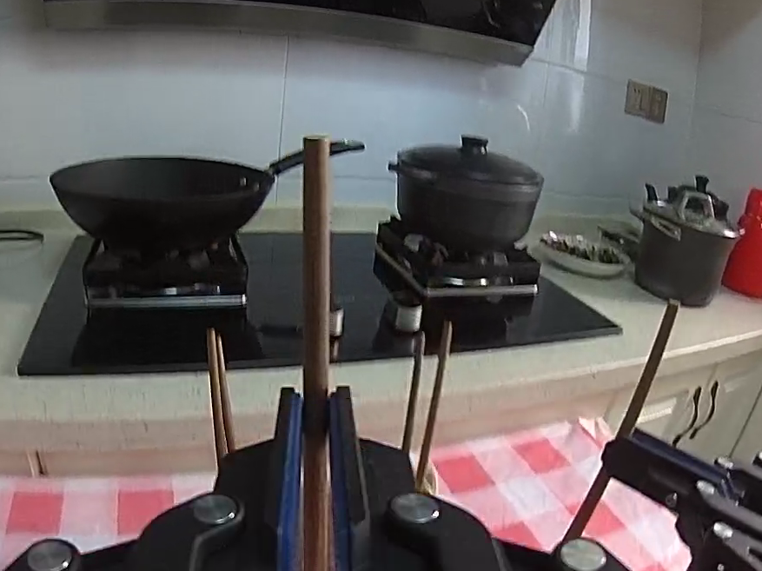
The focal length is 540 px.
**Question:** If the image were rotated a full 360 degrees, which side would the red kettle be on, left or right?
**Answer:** right

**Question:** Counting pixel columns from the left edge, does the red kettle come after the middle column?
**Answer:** yes

